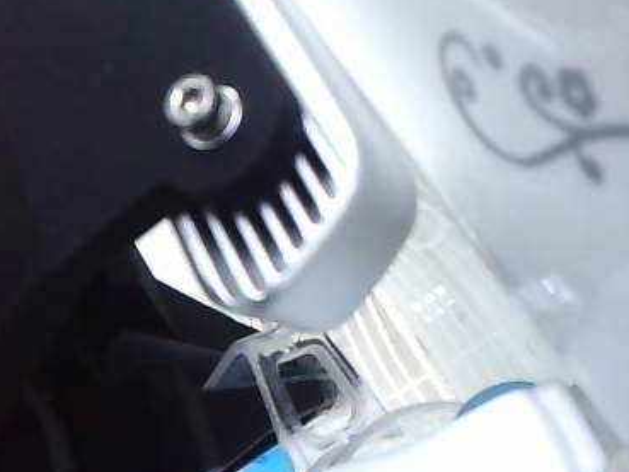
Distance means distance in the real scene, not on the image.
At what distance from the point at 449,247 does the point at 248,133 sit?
0.175 m

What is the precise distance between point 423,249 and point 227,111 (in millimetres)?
195

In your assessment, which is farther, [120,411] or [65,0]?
[120,411]

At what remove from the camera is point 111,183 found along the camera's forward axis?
0.084 metres

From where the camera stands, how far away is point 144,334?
0.492 feet

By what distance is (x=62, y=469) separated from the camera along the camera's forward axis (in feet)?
0.381

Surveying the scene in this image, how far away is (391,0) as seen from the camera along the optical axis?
3.30 inches

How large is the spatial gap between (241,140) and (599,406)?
5.1cm

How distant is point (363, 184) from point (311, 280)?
13 millimetres

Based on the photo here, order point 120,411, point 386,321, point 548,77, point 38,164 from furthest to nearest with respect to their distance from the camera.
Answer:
point 386,321 → point 120,411 → point 38,164 → point 548,77

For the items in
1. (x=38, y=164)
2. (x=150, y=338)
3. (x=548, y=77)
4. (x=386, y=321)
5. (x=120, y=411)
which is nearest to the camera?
(x=548, y=77)

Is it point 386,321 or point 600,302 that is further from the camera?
point 386,321

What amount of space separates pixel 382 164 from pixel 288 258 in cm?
1.4

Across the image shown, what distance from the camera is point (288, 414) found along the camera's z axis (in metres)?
0.158

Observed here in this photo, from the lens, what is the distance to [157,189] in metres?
0.081

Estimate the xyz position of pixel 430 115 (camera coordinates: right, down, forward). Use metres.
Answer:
(0.013, -0.014, 0.089)

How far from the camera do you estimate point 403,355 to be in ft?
1.094

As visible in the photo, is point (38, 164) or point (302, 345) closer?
point (38, 164)

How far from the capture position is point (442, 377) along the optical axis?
32.6 cm

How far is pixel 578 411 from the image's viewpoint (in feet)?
0.328

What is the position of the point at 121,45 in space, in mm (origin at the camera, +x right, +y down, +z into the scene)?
(-22, -22, 89)

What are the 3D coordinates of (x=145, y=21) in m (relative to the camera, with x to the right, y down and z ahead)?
(-0.019, -0.024, 0.088)

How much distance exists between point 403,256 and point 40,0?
20.8 cm
